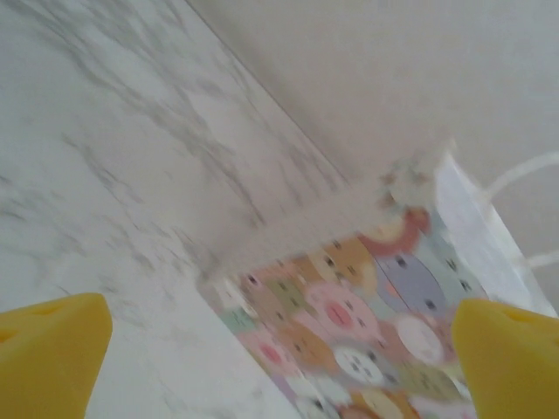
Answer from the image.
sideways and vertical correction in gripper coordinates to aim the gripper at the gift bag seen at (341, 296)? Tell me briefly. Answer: It's 1.8 in to the right and 4.5 in down.
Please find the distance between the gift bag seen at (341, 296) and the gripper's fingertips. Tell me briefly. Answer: Something like 7.0 in.
